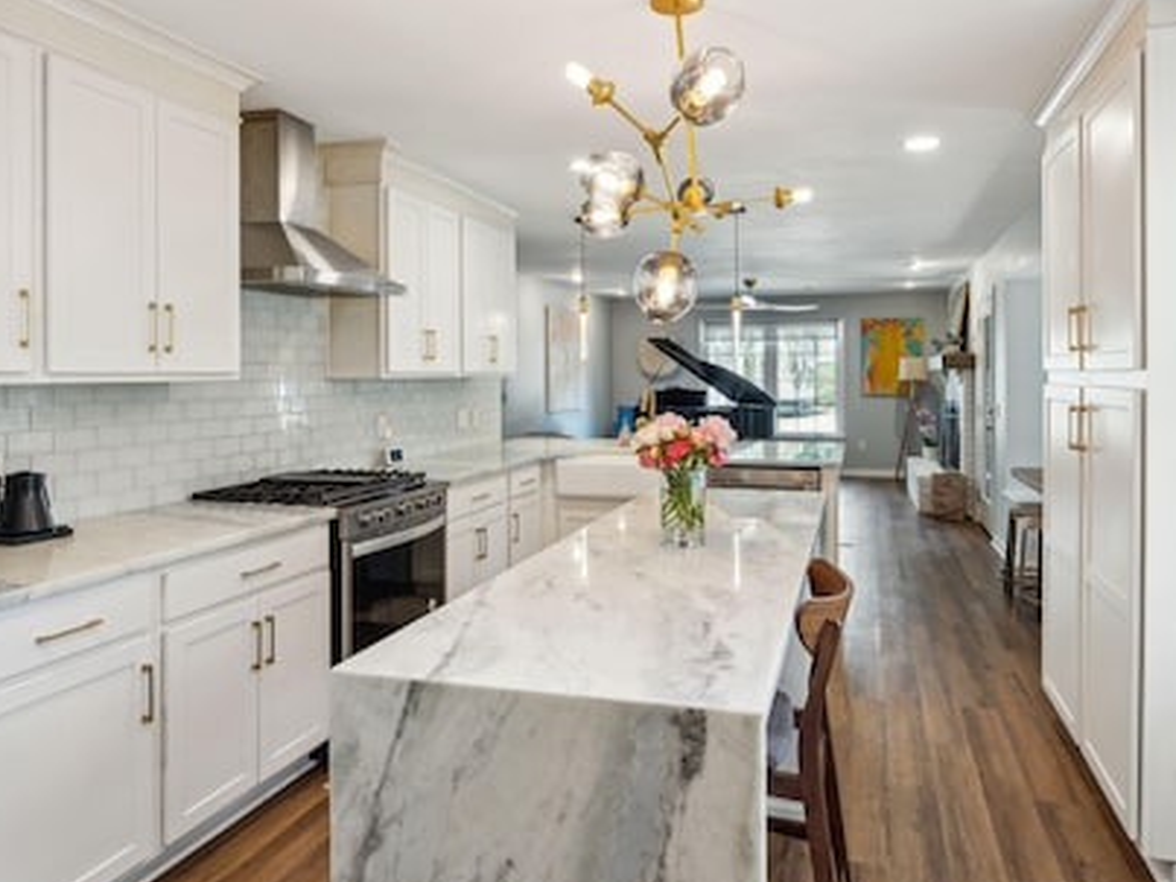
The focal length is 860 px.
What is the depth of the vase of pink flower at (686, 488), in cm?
240.2
